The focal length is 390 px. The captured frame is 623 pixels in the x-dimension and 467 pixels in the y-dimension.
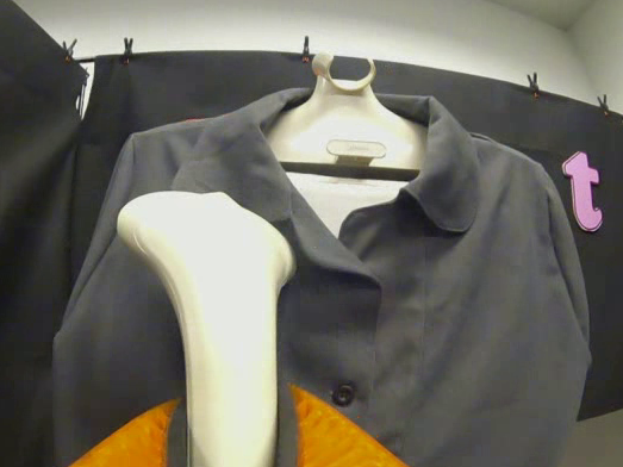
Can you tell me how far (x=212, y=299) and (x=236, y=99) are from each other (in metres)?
1.083

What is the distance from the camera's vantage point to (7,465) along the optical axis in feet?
1.616

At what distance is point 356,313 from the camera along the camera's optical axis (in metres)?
0.260

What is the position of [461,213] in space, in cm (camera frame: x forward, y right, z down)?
(29.5, 12.0, -1.7)

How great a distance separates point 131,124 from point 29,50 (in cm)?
41.7

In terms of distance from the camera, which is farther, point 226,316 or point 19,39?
point 19,39

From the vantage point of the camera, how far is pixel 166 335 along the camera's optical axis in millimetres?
242

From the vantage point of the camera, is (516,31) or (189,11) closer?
(189,11)

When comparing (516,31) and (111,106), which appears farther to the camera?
(516,31)

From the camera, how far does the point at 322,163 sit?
32.1 centimetres

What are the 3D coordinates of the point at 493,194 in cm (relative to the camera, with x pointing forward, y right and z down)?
(31.3, 16.0, -3.7)

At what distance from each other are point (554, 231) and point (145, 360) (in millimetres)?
355

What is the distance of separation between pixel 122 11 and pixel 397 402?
2384 mm

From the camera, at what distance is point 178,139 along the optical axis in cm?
32.5

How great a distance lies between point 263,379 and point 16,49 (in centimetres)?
103.2

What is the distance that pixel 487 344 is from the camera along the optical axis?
259 millimetres

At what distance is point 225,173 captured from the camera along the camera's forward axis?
0.294 metres

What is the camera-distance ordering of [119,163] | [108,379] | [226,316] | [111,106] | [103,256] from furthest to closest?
[111,106] > [119,163] > [103,256] > [108,379] > [226,316]

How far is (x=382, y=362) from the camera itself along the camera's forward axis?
0.250 meters

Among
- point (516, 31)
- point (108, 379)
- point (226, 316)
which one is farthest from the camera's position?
point (516, 31)

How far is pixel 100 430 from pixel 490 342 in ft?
0.920

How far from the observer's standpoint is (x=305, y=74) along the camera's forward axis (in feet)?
3.712

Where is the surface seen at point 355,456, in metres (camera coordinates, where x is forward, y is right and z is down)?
(0.091, 0.015, 0.070)
